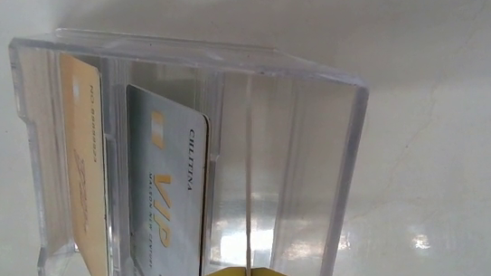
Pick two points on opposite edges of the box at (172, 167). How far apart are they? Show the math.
Physical size ≈ 15.1 cm
Edge pixels: (35, 185), (358, 143)
Size in pixels = sqrt((358 - 35)^2 + (185 - 143)^2) = 326 px
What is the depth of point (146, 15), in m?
0.140
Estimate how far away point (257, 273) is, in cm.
8.5
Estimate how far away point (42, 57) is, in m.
0.150
